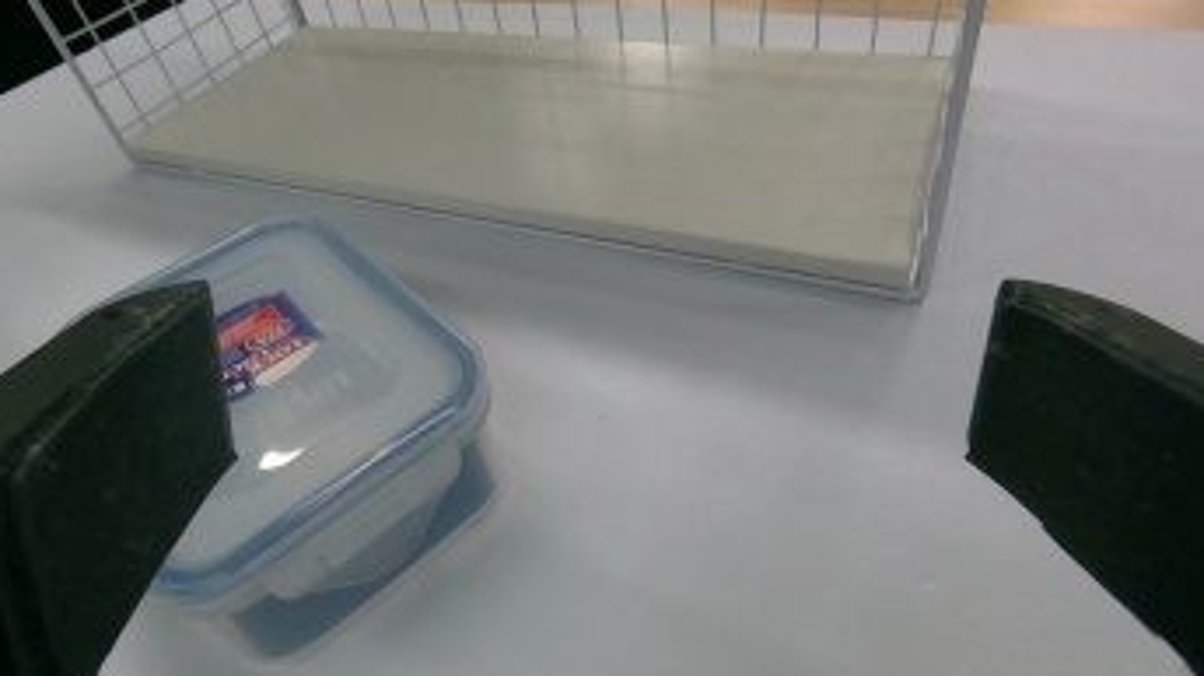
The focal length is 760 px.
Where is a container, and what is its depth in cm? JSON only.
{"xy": [351, 481], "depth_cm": 17.1}
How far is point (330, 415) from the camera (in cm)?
18.3
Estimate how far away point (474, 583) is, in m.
0.20
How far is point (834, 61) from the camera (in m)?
0.35
